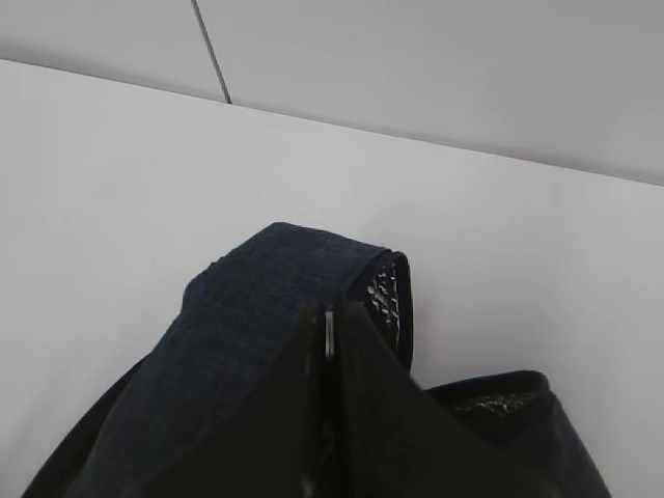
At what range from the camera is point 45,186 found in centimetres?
46.2

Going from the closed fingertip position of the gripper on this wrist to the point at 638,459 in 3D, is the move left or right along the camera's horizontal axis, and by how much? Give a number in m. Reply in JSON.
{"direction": "right", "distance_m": 0.171}

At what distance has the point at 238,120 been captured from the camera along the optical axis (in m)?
0.481

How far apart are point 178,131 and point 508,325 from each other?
1.108 ft

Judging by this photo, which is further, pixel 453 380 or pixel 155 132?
pixel 155 132

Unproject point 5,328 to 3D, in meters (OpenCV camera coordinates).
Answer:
(-0.245, 0.073, 0.383)

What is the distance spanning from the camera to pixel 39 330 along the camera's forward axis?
37.8cm

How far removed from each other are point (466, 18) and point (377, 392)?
325mm

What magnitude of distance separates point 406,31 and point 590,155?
0.175 metres

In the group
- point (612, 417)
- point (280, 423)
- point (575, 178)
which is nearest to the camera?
point (280, 423)

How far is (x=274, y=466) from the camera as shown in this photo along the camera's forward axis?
0.199 ft

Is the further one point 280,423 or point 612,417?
point 612,417

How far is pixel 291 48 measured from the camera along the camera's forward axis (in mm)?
424

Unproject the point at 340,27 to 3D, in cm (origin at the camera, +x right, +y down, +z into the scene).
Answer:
(0.5, -15.4, 38.9)

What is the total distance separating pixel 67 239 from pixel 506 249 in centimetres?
35.0

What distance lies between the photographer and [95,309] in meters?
0.383

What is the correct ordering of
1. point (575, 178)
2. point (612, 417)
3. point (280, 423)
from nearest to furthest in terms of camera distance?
1. point (280, 423)
2. point (612, 417)
3. point (575, 178)

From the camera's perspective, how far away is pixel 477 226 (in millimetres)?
385

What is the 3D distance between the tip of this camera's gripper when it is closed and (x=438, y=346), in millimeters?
234

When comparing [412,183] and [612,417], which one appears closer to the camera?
[612,417]

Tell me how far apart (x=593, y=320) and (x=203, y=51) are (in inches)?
15.21

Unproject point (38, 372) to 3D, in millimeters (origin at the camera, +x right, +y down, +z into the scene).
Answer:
(-207, 100, 359)

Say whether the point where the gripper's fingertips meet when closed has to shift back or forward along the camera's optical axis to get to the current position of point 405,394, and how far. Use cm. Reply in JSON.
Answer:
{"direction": "back", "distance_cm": 4.1}

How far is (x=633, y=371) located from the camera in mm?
313

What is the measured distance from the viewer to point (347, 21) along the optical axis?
1.256 ft

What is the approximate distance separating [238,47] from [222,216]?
15.1cm

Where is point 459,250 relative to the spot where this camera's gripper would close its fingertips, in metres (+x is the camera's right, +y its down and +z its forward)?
(0.093, -0.010, 0.254)
